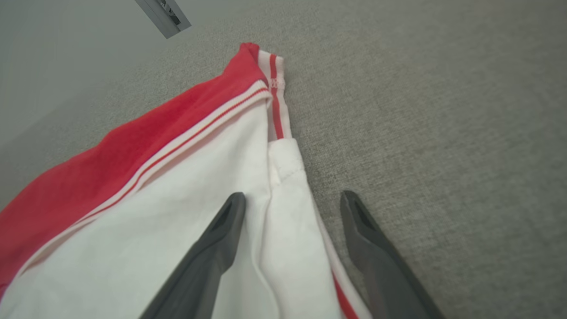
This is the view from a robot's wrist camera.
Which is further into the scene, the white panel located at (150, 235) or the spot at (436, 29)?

The spot at (436, 29).

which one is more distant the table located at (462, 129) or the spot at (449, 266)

The table located at (462, 129).

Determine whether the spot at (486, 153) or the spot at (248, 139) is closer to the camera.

The spot at (486, 153).

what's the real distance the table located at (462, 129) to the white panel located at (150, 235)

0.137m.

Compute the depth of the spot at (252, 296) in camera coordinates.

0.082m.

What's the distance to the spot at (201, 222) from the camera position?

0.103m.

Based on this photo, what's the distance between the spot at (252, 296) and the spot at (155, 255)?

0.049m.

